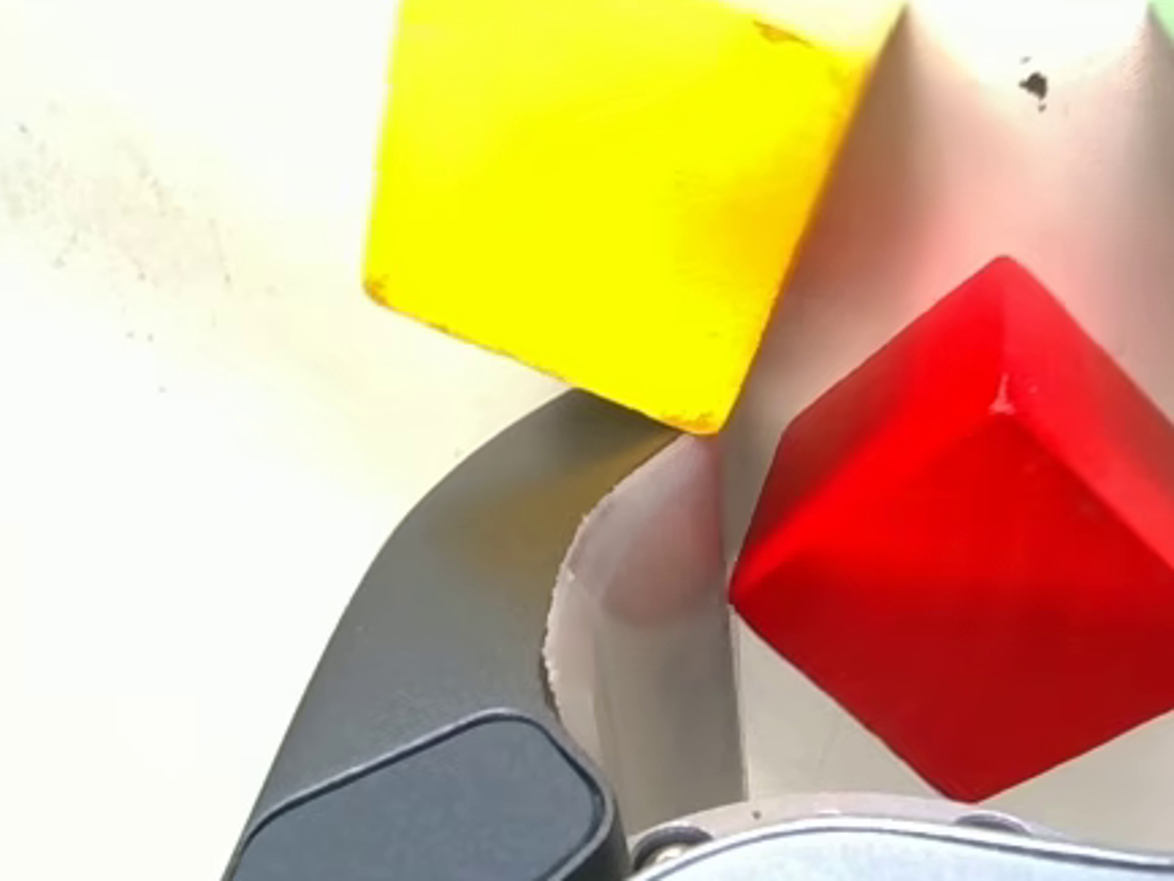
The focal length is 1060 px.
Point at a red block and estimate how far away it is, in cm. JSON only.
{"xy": [985, 554], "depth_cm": 10.7}
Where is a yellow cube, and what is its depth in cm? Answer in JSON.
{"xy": [614, 134], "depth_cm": 9.3}
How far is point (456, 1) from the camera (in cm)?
9.0
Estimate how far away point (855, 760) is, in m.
0.184
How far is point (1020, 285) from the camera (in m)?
0.126
